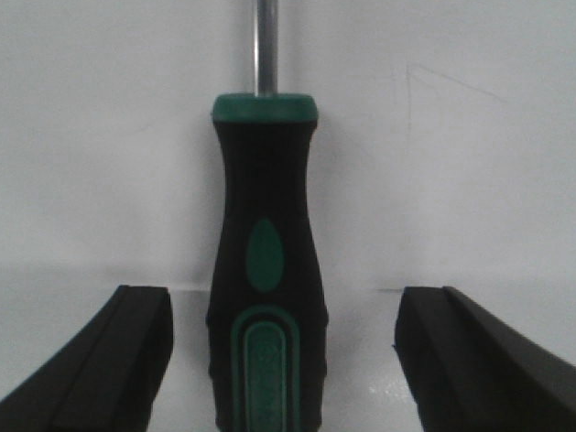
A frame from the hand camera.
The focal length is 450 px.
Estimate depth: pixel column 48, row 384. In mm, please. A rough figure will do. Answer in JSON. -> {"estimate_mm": 74}
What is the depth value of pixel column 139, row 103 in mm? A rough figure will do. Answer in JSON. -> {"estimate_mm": 126}
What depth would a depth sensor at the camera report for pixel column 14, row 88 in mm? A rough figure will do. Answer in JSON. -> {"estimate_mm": 125}
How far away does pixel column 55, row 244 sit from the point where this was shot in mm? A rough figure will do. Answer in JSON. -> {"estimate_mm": 140}
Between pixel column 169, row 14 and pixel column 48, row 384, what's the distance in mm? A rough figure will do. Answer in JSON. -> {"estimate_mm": 93}
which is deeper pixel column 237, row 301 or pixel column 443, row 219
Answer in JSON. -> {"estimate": "pixel column 443, row 219"}
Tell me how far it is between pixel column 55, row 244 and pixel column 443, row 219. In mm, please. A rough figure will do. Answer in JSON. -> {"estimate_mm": 118}
